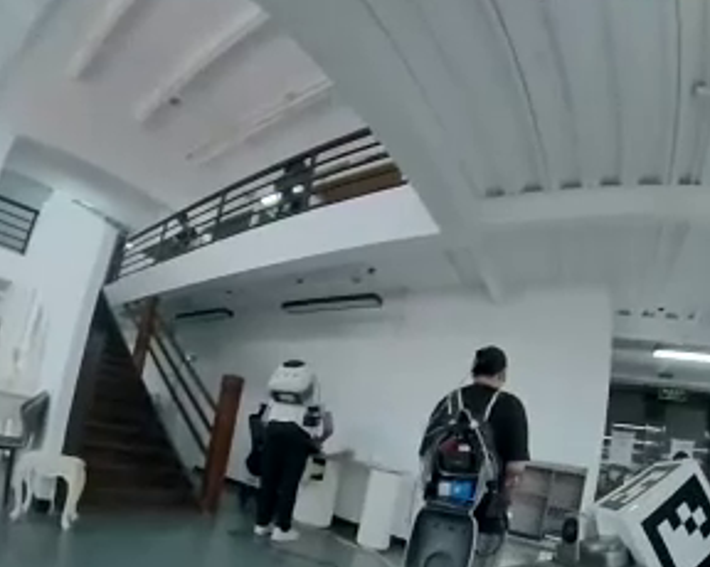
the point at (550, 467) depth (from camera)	286.1 cm.
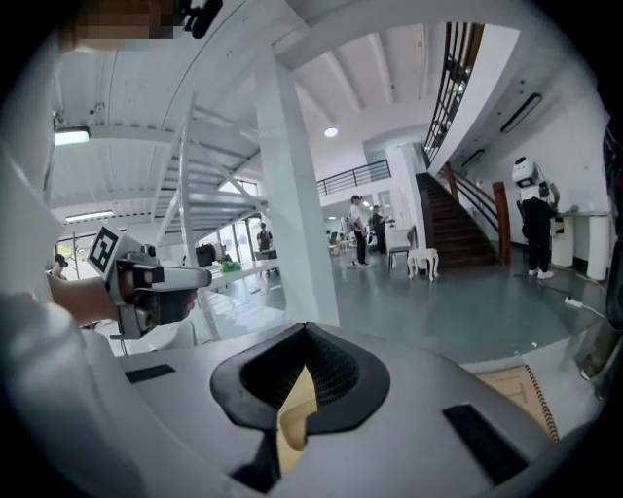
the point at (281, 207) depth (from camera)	79.1 cm.
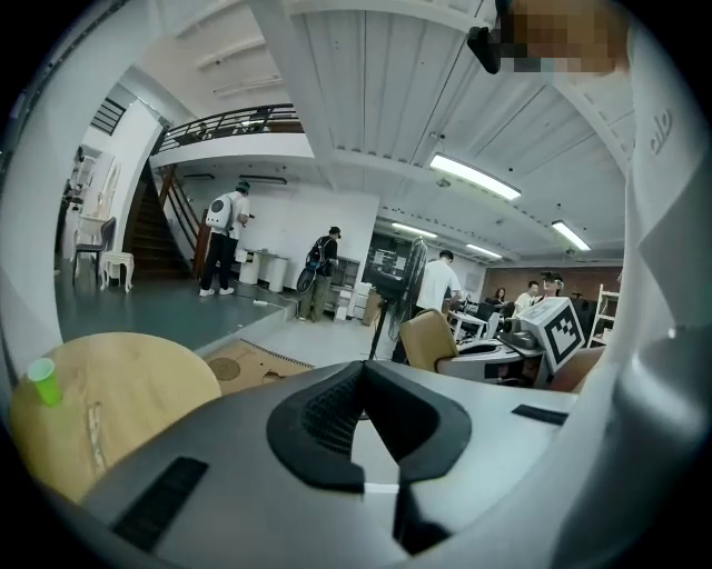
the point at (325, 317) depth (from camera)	355.2 cm.
